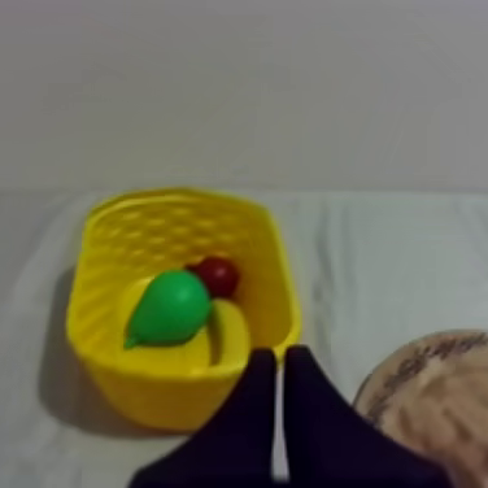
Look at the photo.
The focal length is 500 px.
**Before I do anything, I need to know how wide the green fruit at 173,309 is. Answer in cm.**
Somewhere near 8.0 cm.

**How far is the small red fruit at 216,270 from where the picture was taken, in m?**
I'd say 0.545 m.

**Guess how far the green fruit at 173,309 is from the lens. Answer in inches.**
19.4 in.

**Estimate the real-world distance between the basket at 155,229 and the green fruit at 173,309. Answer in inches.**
roughly 3.8 in

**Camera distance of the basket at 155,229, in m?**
Roughly 0.535 m.

